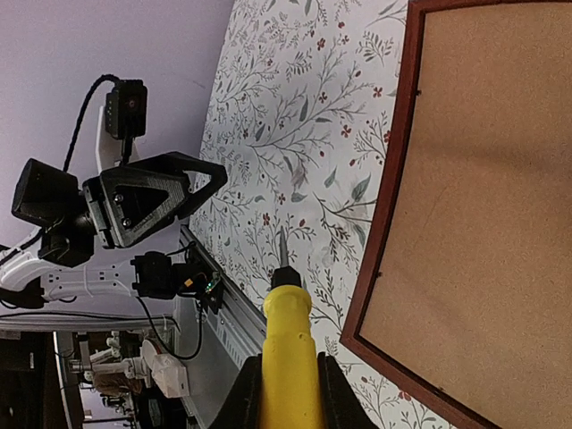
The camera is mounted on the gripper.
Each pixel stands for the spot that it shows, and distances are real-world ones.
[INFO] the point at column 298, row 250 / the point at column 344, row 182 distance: 10.6 centimeters.
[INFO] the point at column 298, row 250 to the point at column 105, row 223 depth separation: 13.4 centimeters.
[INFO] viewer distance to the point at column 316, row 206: 34.2 centimeters.
